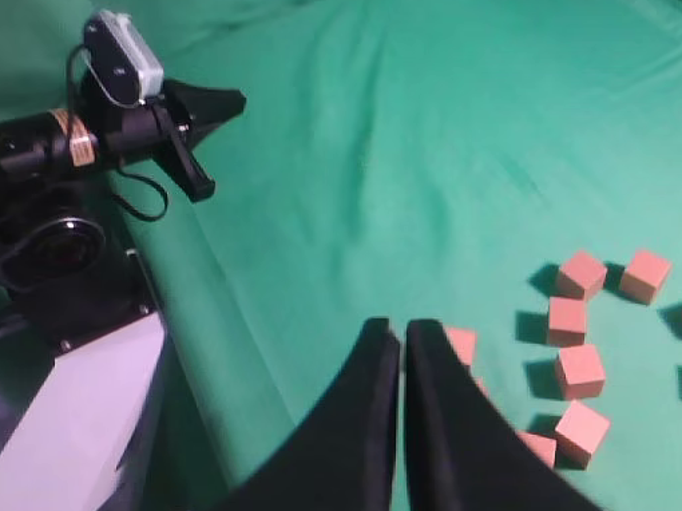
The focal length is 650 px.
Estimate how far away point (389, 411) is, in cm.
9.2
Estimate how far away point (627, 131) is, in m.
0.733
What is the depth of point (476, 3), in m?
0.931
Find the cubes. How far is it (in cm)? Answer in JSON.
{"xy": [581, 372], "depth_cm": 50.5}
